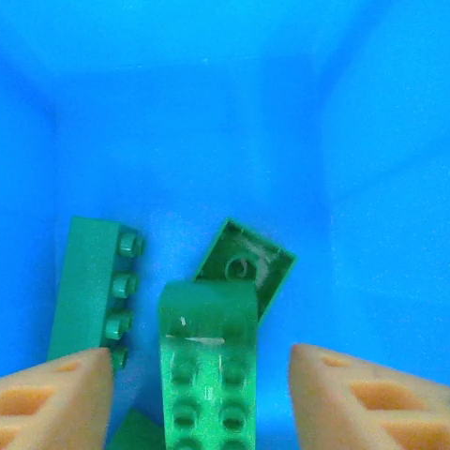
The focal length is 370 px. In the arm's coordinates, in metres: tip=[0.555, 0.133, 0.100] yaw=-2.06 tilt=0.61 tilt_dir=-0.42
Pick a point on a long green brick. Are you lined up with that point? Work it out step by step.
Long green brick: at (207, 366)
Going straight down, the gripper lands at: (202, 359)
Gap right in the picture ~ 0.001 m
Gap up in the picture ~ -0.003 m
Picture right, in the arm's axes = (cos(yaw), sin(yaw)) = (cos(-2.06), sin(-2.06)) = (-0.470, -0.883)
Picture up, in the arm's axes = (-sin(yaw), cos(yaw)) = (0.883, -0.470)
Move = gap right * picture right + gap up * picture up = 0.001 * (-0.470, -0.883) + (-0.003) * (0.883, -0.470) = (-0.003, 0.001) m
Goal = tip + move = (0.555, 0.133) + (-0.003, 0.001) = (0.552, 0.134) m
Distance to move = sqrt((-0.003)**2 + 0.001**2) = 0.003 m
Lined up (within 0.02 m)? 0.003 < 0.02, so yes
